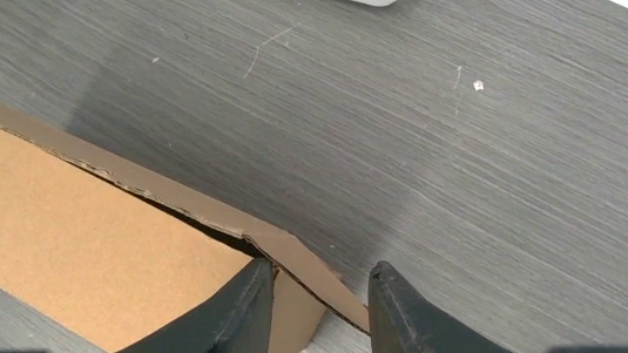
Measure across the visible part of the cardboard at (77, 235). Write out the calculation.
Actual size ≈ 7.2 cm
Opposite edges: (43, 313), (114, 155)
Apparent size = √((114 - 43)² + (313 - 155)²) = 173 px
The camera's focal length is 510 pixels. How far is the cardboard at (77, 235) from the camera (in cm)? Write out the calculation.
Distance from the camera = focal length · actual size / apparent size = 510 · 7.2 / 173 = 21.2 cm
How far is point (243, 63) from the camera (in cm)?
40.9
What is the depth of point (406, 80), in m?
0.388
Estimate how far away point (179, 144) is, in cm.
40.5
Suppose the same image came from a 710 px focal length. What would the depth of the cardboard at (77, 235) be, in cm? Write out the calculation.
Distance from the camera = focal length · actual size / apparent size = 710 · 7.2 / 173 = 29.5 cm
